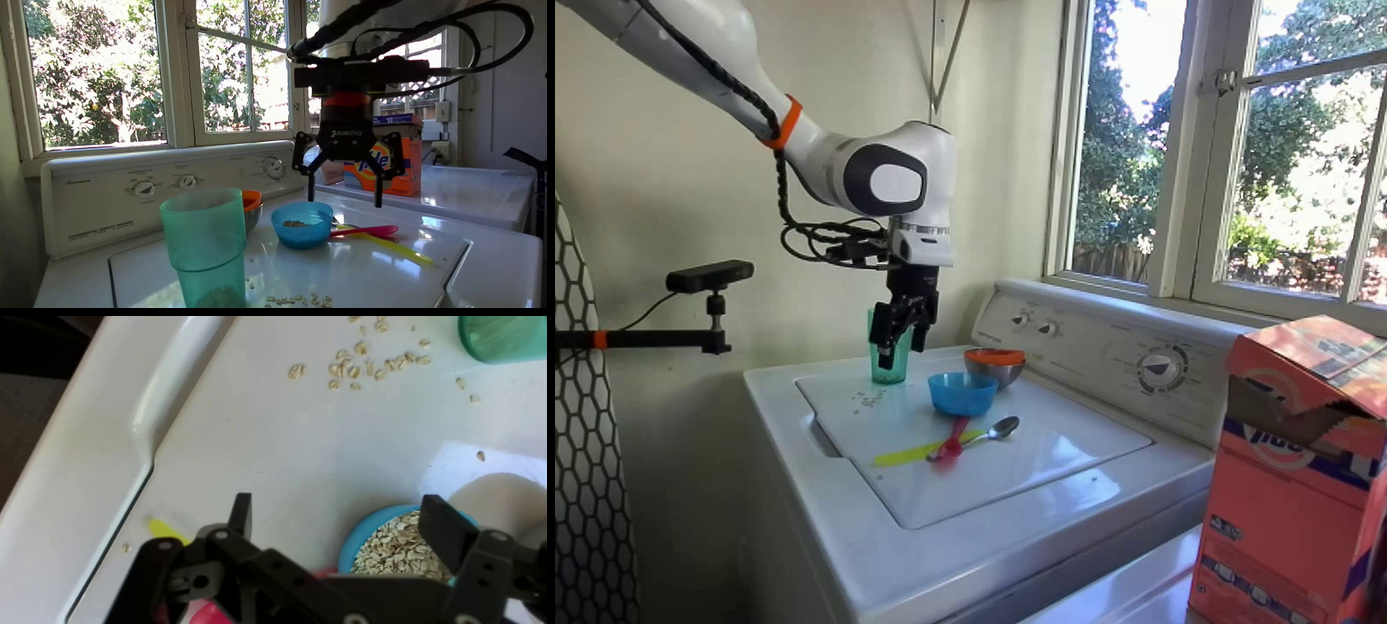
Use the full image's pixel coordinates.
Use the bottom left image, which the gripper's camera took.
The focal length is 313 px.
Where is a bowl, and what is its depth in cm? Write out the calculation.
Position in the image: (355, 540)
Edges: (338, 562), (401, 505)
Apparent size = sqrt((401 - 338)^2 + (562 - 505)^2) = 85 px
Real size: about 6.4 cm
Depth = focal length * real size / apparent size = 313 * 6.4 / 85 = 23.6 cm
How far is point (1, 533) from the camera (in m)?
0.25
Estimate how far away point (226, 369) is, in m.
0.24
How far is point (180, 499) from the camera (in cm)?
25.7
